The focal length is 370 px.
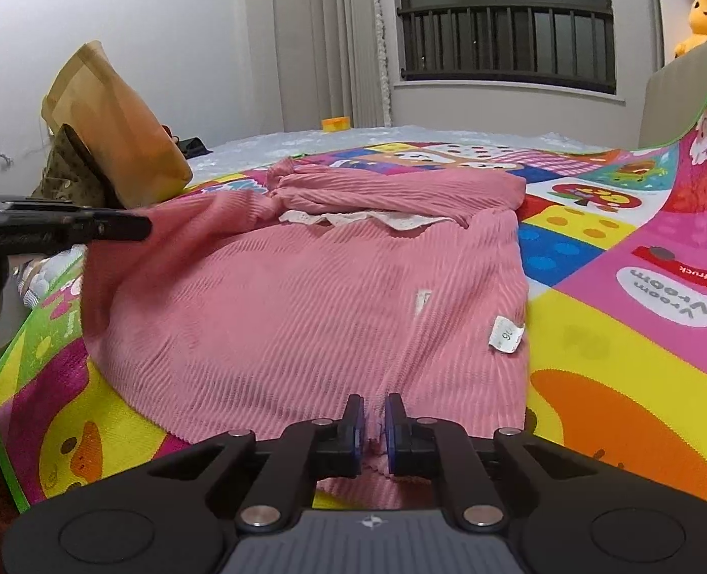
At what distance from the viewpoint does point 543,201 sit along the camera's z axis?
1.264ft

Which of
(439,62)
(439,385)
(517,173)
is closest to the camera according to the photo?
(439,385)

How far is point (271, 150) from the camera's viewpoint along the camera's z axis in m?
1.14

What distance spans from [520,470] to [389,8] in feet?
9.02

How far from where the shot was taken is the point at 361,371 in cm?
17.2

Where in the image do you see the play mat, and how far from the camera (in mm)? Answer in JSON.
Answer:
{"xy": [646, 358], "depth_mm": 154}

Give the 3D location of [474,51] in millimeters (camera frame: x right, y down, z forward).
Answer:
(746, -1535, 2001)

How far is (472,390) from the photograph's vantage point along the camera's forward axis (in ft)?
0.49

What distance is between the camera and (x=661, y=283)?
21.7 centimetres

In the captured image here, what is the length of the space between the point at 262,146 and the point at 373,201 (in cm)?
114.7

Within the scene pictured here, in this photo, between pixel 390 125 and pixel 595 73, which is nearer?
pixel 595 73

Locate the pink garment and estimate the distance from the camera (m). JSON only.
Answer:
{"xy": [317, 297], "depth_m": 0.218}

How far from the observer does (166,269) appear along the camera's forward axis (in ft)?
0.87

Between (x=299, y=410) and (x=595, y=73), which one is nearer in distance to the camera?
(x=299, y=410)

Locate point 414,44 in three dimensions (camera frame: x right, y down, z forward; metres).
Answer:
(0.390, -1.670, 2.181)

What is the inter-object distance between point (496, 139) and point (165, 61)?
1.65m

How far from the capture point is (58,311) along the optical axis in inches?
11.43

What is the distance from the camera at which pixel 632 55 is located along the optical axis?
1350 mm

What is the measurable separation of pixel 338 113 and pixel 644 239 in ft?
8.25
